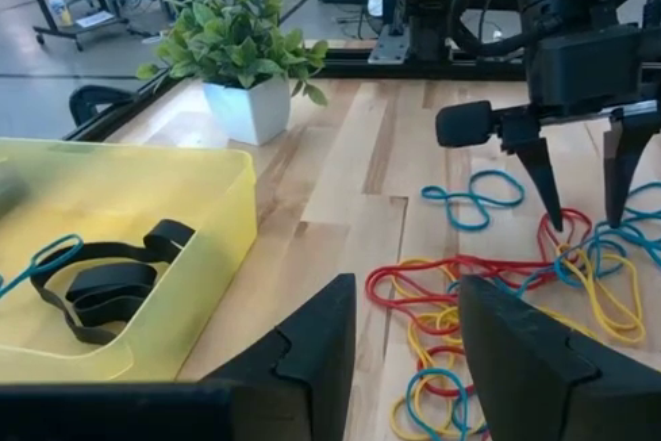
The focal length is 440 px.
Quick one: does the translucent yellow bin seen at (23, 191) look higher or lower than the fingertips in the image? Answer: higher
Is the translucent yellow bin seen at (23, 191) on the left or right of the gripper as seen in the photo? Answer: left
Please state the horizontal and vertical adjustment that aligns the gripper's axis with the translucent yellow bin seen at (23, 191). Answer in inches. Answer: left: 12.6 inches / down: 2.2 inches
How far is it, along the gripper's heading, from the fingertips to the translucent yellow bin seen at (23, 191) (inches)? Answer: 10.8 inches
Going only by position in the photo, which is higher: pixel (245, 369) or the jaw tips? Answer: the jaw tips
